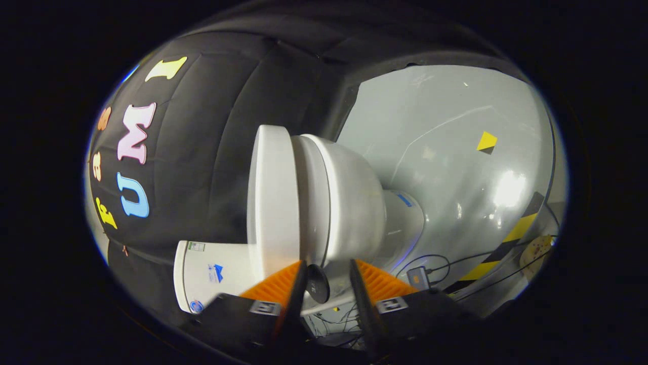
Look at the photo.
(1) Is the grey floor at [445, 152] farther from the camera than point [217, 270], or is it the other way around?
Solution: point [217, 270]
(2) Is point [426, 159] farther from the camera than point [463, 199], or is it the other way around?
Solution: point [426, 159]
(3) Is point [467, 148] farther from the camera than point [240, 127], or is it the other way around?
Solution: point [240, 127]
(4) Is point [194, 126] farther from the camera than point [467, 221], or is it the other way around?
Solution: point [194, 126]
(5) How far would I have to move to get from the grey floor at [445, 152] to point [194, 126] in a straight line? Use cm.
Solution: 89.5 cm
